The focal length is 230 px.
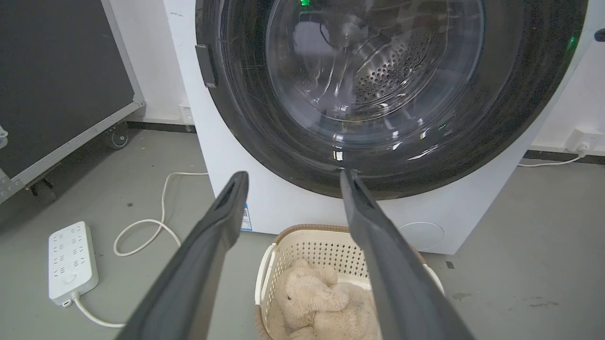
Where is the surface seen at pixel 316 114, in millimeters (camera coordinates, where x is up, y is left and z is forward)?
(95, -32, 435)

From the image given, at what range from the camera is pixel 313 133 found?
0.44 m

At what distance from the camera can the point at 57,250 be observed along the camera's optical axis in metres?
0.60

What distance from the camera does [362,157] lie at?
0.41 metres

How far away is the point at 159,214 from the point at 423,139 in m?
0.77

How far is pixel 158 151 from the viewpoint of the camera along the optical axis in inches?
40.60

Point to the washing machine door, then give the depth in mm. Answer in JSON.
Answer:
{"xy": [246, 118], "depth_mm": 388}

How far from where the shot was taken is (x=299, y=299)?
41.3cm

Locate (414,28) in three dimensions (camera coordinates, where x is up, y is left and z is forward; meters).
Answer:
(0.203, -0.170, 0.336)

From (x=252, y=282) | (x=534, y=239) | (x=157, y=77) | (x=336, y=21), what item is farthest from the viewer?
(x=157, y=77)

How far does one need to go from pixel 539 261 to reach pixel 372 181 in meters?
0.60

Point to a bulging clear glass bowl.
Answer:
[373,71]

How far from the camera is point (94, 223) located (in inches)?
27.86

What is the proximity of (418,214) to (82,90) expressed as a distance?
1.15 m

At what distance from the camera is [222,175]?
0.52 m

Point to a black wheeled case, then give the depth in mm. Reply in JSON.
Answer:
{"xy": [57, 71], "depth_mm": 711}

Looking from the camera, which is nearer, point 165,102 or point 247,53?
point 247,53

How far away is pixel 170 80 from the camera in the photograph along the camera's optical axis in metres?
1.02

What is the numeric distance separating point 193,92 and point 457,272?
2.392 ft

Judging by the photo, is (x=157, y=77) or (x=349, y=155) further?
(x=157, y=77)
